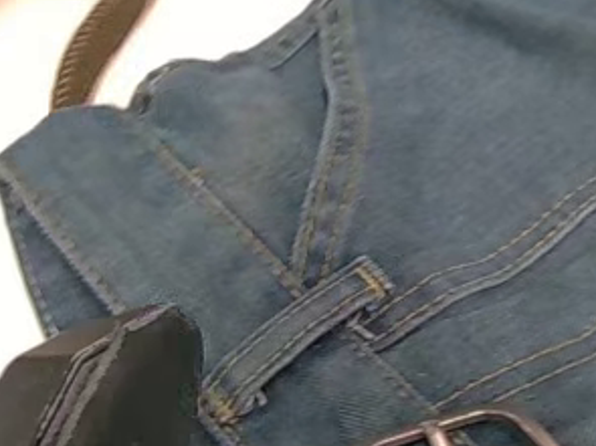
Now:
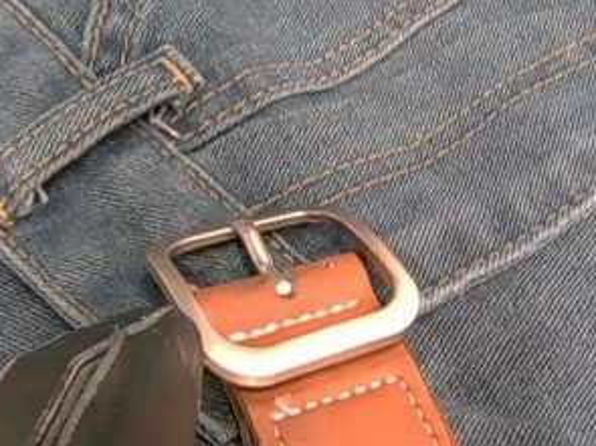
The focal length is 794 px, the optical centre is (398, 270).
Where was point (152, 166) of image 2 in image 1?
[351, 367]
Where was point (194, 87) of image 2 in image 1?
[386, 293]
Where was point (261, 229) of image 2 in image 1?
[445, 428]
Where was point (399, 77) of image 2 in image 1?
[567, 268]
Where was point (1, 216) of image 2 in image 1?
[227, 415]
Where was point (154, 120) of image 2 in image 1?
[351, 323]
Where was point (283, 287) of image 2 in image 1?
out of view
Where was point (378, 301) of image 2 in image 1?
out of view
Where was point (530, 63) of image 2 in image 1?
out of view
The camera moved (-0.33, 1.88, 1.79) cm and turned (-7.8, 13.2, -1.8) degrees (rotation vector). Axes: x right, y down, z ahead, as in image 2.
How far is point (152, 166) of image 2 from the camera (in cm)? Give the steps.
Same point in image 1: (351, 367)
Lens distortion: small
Corrected for the turn = (351, 367) rotated by (7.8, -13.2, 1.8) degrees = (161, 255)
Shift in y = 255 - 166 = 89 px
Pixels from centre = 255 - 270 = -15 px
Depth = (focal length × move down - pixels from centre × move ahead) / shift = (794 × 1.88 - (-15) × 1.79) / 89 = (1492.72 - (-26.85)) / 89 = 1519.57 / 89 = 17.1 cm
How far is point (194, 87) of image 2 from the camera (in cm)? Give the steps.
Same point in image 1: (386, 293)
Lens distortion: small
Corrected for the turn = (386, 293) rotated by (7.8, -13.2, 1.8) degrees = (199, 180)
Shift in y = 180 - 87 = 93 px
Pixels from centre = 180 - 270 = -90 px
Depth = (focal length × move down - pixels from centre × move ahead) / shift = (794 × 1.88 - (-90) × 1.79) / 93 = (1492.72 - (-161.1)) / 93 = 1653.82 / 93 = 17.8 cm
